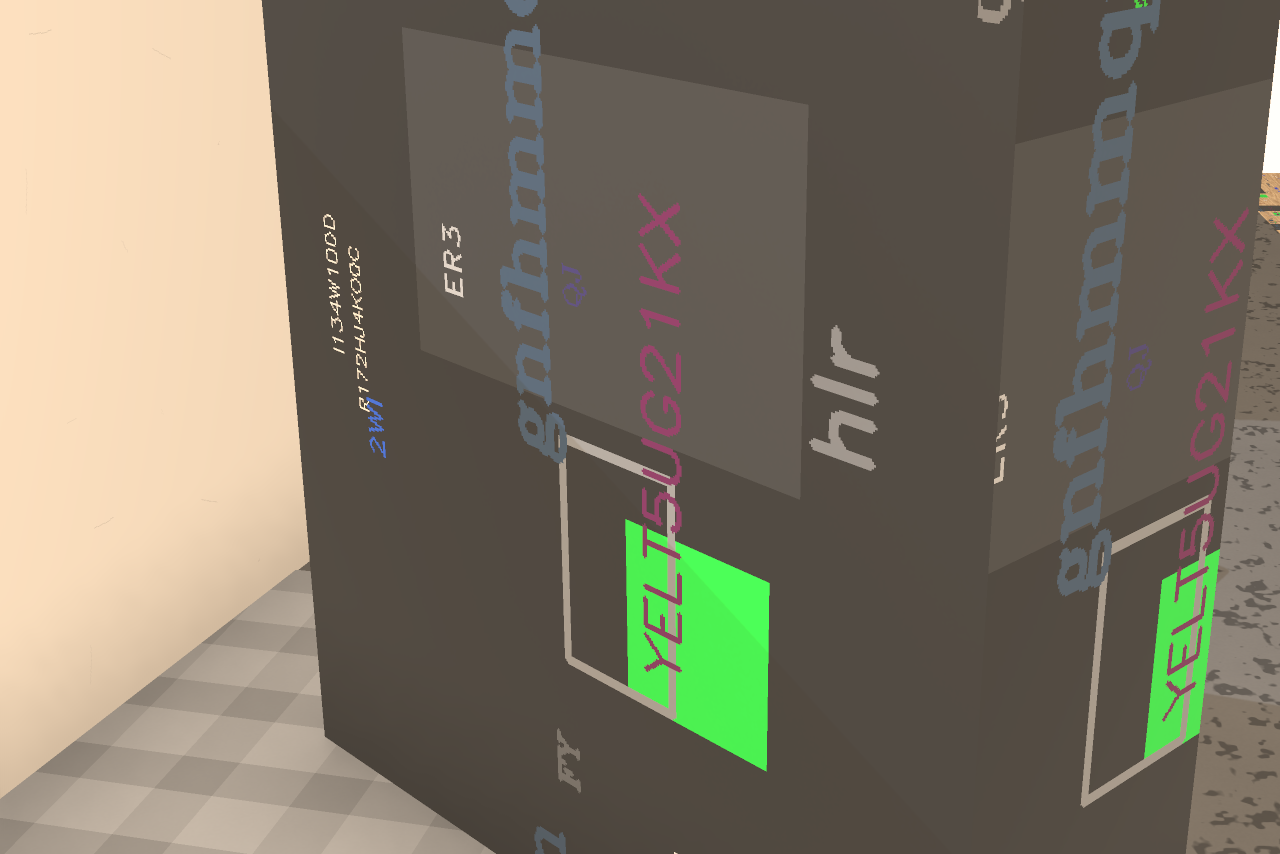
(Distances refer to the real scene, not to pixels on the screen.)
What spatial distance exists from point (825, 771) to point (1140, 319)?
0.276 feet

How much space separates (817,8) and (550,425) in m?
0.097

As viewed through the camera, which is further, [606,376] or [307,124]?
[307,124]

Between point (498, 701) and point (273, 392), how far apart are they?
0.148 metres

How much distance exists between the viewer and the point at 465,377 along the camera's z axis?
0.330 meters

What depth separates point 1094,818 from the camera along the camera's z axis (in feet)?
0.943

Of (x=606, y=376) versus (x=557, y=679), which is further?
(x=557, y=679)

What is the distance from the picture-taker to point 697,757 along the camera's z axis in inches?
12.10

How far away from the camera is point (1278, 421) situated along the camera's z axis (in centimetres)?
58.2

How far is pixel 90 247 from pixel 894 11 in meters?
0.217

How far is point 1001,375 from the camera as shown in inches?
9.38

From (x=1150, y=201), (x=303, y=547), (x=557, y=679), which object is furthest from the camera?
(x=303, y=547)

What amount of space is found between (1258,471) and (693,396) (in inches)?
12.33

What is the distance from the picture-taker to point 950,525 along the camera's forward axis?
0.251m

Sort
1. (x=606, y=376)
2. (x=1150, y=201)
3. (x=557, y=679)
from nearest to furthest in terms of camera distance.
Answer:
(x=1150, y=201) → (x=606, y=376) → (x=557, y=679)

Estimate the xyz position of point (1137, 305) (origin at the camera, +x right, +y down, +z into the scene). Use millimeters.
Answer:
(69, -17, 256)

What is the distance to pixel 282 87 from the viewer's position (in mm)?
351

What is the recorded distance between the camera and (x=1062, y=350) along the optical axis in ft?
0.808

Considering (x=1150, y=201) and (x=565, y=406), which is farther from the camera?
(x=565, y=406)

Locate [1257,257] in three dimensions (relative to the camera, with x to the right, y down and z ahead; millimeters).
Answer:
(252, -69, 753)

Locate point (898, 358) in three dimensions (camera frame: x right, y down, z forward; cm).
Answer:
(3.5, -0.9, 25.1)

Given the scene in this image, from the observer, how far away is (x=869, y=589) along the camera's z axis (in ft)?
0.874

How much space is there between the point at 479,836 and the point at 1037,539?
0.157m
